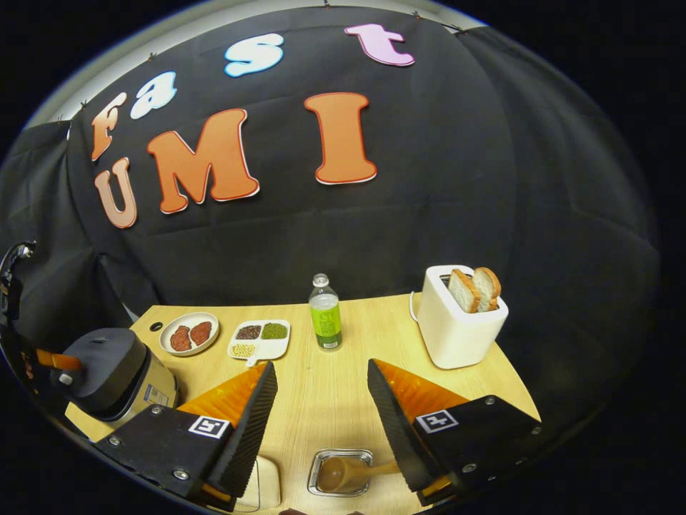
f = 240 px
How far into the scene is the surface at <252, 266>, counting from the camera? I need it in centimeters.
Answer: 64.2 cm
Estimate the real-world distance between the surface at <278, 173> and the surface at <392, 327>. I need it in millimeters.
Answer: 521 mm
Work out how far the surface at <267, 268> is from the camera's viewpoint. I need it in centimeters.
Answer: 64.8 cm
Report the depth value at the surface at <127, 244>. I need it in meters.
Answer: 0.556 m
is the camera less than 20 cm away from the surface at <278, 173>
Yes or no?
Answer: No
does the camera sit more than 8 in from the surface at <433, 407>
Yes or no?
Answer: No
